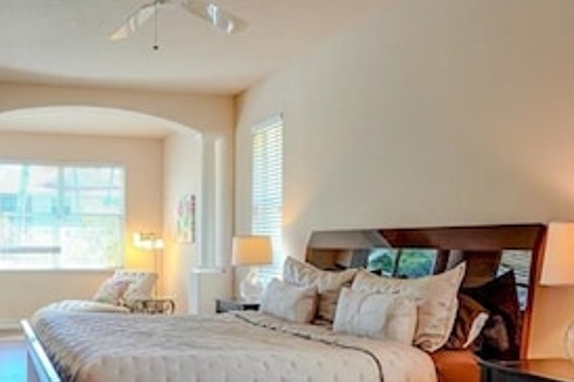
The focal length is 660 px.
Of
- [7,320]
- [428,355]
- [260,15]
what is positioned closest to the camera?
[428,355]

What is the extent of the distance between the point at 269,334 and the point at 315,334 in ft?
0.80

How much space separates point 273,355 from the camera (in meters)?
2.91

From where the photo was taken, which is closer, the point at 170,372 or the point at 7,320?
the point at 170,372

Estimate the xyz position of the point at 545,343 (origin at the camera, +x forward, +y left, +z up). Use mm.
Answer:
(3377, -1199, -734)

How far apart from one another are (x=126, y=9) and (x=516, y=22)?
2288 mm

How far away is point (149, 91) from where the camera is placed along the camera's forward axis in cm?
665

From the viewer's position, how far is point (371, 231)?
14.9ft

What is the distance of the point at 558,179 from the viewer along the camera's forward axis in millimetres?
3367

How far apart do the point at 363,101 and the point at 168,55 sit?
1.67 meters

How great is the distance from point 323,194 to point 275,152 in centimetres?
108

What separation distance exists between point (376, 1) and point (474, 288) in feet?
6.47

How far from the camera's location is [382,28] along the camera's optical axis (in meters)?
4.67

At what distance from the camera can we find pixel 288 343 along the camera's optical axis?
10.7 feet

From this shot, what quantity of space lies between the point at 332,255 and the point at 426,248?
3.53 feet

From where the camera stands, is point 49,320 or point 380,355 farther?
point 49,320

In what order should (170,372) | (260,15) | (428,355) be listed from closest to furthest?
(170,372) < (428,355) < (260,15)

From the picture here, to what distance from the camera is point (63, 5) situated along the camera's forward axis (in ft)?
13.5

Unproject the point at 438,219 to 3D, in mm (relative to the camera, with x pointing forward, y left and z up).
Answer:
(4094, -857, -177)

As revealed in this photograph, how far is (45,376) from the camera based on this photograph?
2.84 metres

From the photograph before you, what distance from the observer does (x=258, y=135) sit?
6.56 m

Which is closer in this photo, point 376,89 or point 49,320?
point 49,320

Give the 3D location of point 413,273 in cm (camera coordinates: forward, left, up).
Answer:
(403, -71, -49)
